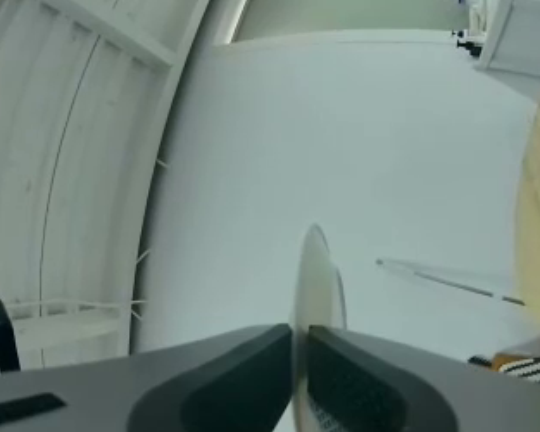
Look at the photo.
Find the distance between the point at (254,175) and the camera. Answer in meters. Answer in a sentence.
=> The distance between the lens and the point at (254,175) is 1.41 m.
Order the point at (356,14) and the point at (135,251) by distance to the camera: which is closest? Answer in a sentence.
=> Of the point at (135,251) and the point at (356,14), the one nearer the lens is the point at (356,14).
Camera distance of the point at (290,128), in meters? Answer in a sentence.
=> The point at (290,128) sits 1.32 m from the camera.
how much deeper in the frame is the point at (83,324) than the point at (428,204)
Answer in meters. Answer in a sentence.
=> Measured from the camera, the point at (83,324) sits behind the point at (428,204) by 0.53 m.
